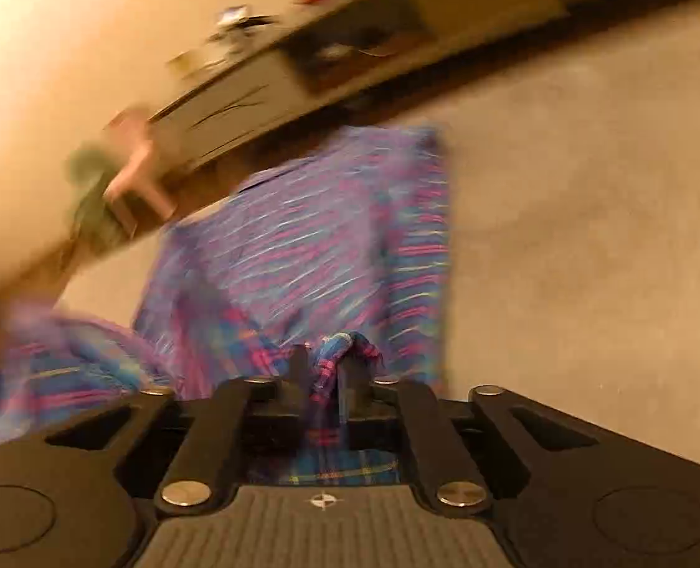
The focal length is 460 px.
- real distance the spot at pixel 21,206 to the spot at pixel 116,130: 1.33 meters
- real distance the spot at pixel 381,15 to the spot at pixel 190,122: 0.85 meters
- real distance the spot at pixel 545,216 to the spot at pixel 163,87: 2.15 meters
- depth reading for the spot at pixel 516,23: 1.20 meters
- depth to the spot at pixel 381,15: 1.45 meters
- the spot at pixel 21,206 z-depth: 2.73 meters
- the spot at pixel 163,87 depth (from camera): 1.95 meters
- far object the spot at pixel 116,130 vs the spot at pixel 545,216: The spot at pixel 116,130
